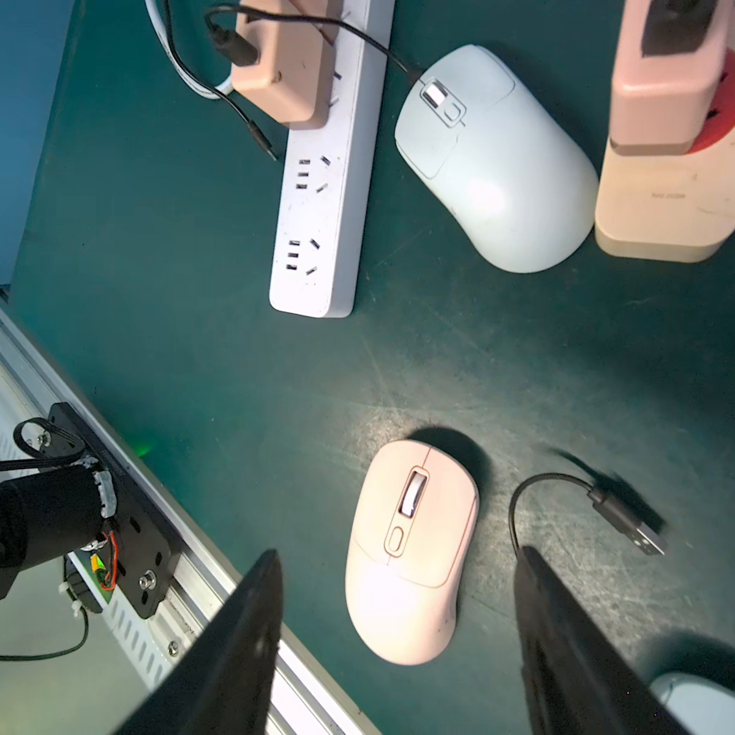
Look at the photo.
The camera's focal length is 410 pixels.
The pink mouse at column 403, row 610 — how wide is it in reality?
56 mm
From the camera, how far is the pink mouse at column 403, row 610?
190 mm
